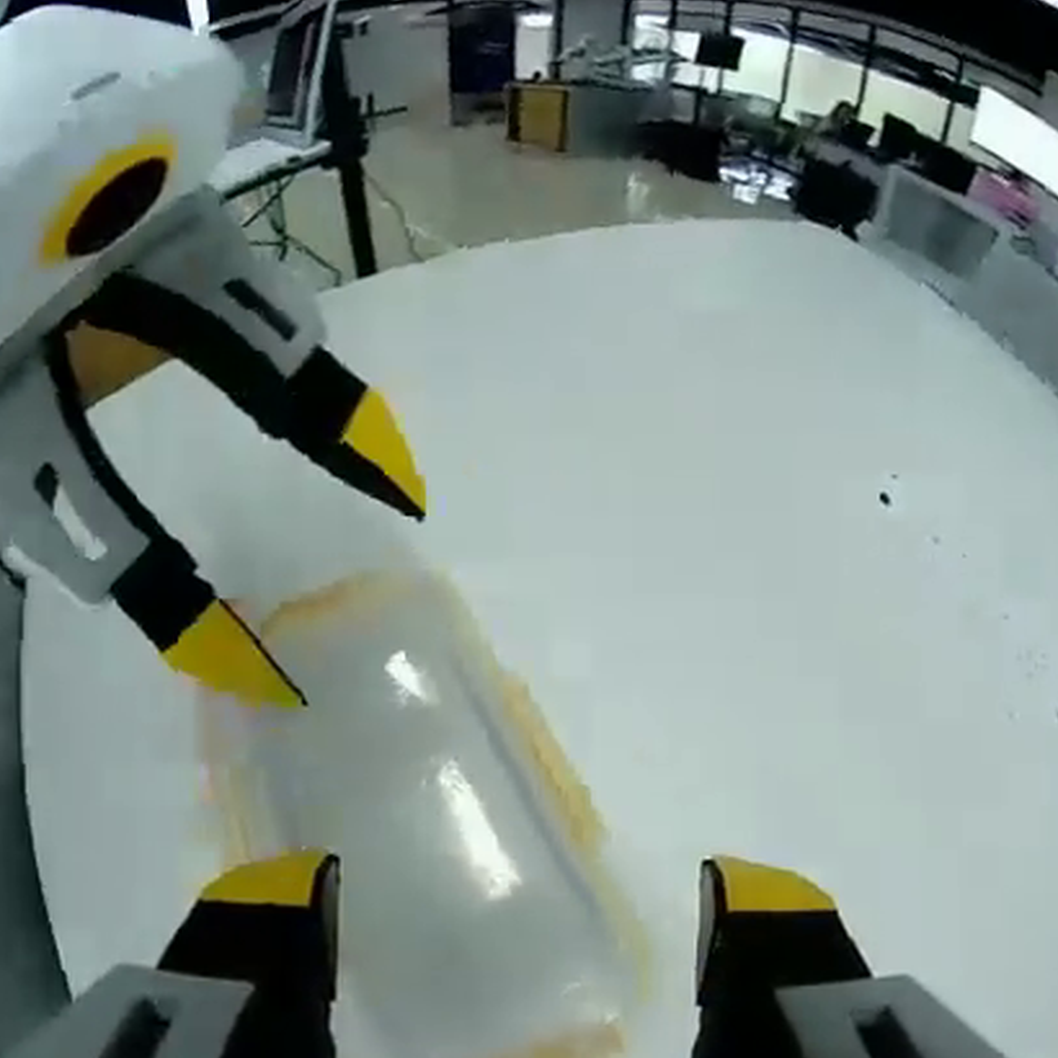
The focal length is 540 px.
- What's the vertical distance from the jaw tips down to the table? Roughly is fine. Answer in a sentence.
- The drop is 0.10 meters.
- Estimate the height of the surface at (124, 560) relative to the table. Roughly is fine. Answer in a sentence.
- Its height is 0.15 meters.
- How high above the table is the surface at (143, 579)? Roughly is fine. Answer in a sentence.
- It's 0.14 meters up.
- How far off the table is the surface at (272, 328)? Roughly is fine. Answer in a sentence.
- Its height is 0.17 meters.
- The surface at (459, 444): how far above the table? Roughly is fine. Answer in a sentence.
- Its height is 0.00 meters.
